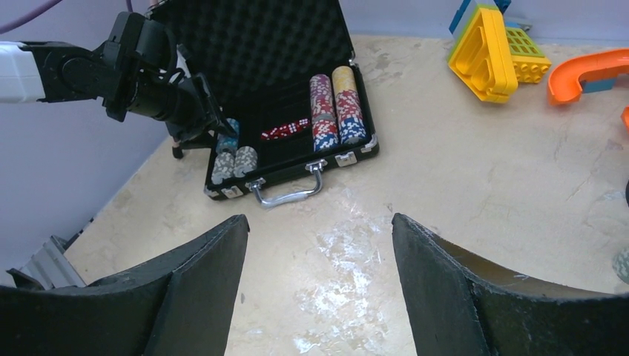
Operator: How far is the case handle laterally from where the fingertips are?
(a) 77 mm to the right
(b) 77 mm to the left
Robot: b
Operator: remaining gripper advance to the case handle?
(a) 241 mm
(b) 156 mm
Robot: a
